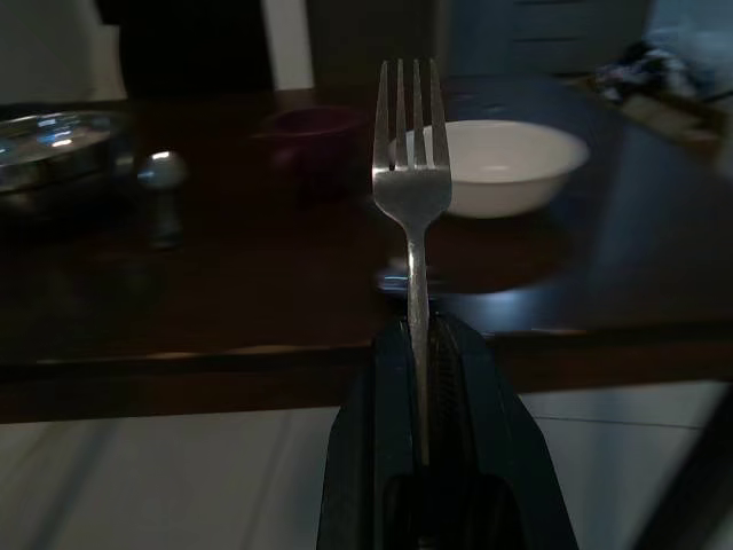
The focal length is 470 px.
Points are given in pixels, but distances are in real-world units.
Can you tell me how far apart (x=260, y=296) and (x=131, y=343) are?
8.2 cm

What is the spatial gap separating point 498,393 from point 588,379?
9.29 inches

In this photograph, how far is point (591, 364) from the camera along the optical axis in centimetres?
27.2

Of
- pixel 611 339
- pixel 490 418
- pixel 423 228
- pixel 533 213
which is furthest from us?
pixel 533 213

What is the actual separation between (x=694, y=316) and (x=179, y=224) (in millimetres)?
383

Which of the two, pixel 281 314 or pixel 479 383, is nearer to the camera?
pixel 479 383

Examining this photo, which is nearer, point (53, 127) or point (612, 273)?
point (612, 273)

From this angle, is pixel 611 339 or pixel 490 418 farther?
pixel 611 339

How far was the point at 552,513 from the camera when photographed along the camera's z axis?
6.3cm

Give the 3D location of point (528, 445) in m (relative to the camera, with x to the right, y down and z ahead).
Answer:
(0.025, 0.027, 0.070)

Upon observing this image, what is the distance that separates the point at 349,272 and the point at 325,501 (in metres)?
0.267

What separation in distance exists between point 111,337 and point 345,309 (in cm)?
14.3

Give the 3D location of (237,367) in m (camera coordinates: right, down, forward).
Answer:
(-0.072, 0.056, 0.267)

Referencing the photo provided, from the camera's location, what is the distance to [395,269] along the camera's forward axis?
1.083ft

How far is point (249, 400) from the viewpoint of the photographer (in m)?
0.281

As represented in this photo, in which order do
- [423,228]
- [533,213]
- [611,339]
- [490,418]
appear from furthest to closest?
1. [533,213]
2. [611,339]
3. [423,228]
4. [490,418]

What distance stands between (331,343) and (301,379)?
2.8 cm

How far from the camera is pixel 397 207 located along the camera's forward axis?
0.129 meters

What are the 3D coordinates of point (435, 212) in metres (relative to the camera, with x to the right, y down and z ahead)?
(0.019, -0.015, 0.128)

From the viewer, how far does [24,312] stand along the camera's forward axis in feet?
1.021

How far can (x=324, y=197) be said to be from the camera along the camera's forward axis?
0.439 m

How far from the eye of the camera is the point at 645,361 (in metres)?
0.273

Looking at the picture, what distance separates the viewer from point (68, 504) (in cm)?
93.5
